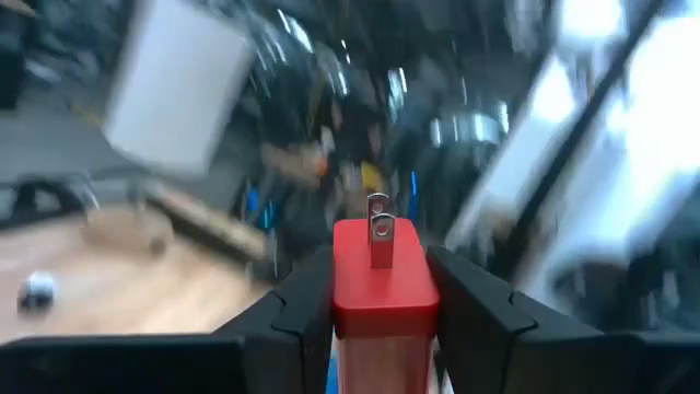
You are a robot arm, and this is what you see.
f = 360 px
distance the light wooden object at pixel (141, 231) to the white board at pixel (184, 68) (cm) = 30
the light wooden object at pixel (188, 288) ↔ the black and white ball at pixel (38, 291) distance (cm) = 21
